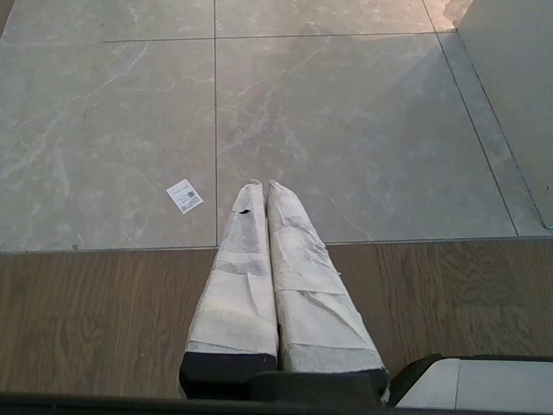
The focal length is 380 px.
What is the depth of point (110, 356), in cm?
67.2
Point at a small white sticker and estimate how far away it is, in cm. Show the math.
Location: (185, 196)
Edge pixels: (175, 183), (193, 208)
Size in pixels = √((193 − 175)² + (208 − 183)²) = 31 px
True size ≈ 7.1 cm
Depth = focal length × true size ÷ size in pixels = 380 × 7.1 ÷ 31 = 87.0 cm
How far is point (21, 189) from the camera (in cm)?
83.5
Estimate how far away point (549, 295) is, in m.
0.71
